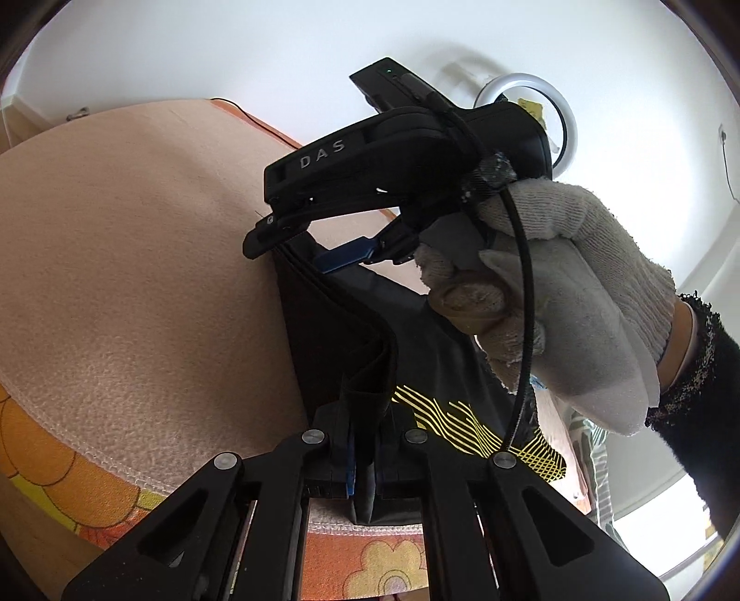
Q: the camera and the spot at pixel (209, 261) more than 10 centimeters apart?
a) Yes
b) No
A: a
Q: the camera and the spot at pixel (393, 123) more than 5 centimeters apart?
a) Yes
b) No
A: a
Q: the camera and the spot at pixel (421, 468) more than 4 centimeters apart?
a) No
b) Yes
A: b
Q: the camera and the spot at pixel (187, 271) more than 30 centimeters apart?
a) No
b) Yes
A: a
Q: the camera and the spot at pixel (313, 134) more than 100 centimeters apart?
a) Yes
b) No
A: b
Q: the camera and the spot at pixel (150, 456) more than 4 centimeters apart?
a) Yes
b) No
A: a
